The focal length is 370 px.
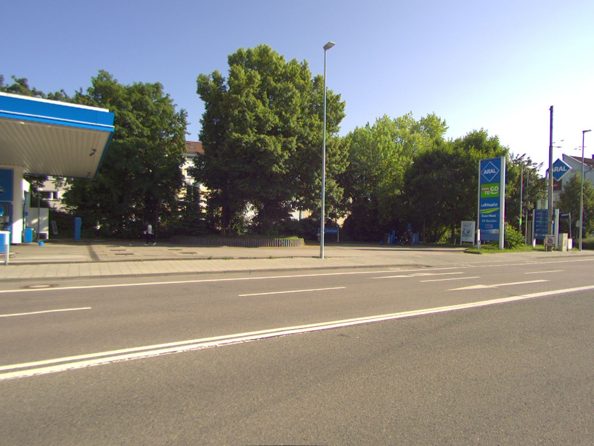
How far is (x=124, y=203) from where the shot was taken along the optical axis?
3357 cm

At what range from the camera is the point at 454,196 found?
35.2 meters

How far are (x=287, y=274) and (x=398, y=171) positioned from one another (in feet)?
129

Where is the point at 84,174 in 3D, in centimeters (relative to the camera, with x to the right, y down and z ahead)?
(-1618, -357, 2735)

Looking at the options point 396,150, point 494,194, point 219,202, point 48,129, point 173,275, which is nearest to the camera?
point 173,275

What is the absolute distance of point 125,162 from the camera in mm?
32249

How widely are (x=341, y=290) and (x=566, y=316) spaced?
4.26 meters

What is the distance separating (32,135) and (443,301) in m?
16.6

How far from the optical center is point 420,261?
1856cm

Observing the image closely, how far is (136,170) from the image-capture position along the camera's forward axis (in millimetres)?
34522

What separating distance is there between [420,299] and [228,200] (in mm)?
26120

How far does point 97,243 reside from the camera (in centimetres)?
2281

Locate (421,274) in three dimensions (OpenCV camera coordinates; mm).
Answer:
(4067, 1633, 12071)

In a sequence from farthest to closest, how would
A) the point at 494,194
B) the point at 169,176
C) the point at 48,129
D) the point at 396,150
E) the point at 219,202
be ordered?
the point at 396,150 > the point at 219,202 > the point at 169,176 > the point at 494,194 > the point at 48,129

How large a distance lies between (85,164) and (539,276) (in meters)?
24.4

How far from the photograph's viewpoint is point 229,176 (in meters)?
33.4

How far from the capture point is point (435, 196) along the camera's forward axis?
3536cm

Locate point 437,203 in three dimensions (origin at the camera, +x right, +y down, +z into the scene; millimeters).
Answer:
(14071, -1911, 37032)

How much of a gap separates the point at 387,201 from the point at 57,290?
37.0 m

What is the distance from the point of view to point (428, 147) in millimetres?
36346

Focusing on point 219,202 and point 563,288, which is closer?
point 563,288

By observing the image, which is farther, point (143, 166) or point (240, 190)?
point (143, 166)

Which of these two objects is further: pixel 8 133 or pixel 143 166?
pixel 143 166
